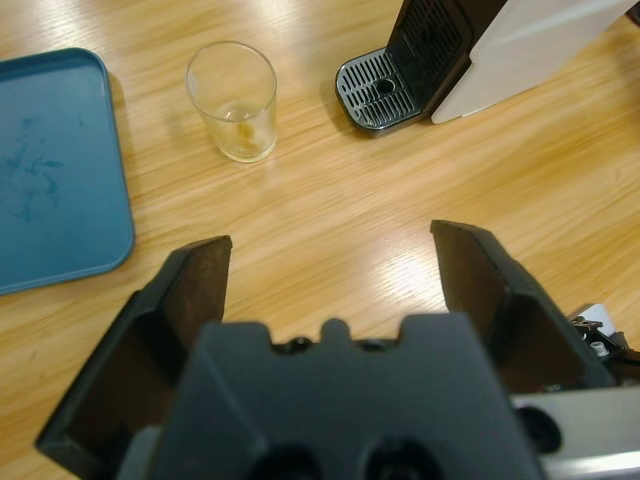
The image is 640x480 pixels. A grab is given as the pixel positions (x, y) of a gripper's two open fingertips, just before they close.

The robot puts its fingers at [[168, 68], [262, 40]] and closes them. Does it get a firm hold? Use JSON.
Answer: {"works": false, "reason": "slips"}

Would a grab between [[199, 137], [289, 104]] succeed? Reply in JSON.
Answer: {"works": true}

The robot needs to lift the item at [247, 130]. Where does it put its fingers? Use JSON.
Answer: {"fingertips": [[184, 104], [283, 85]]}

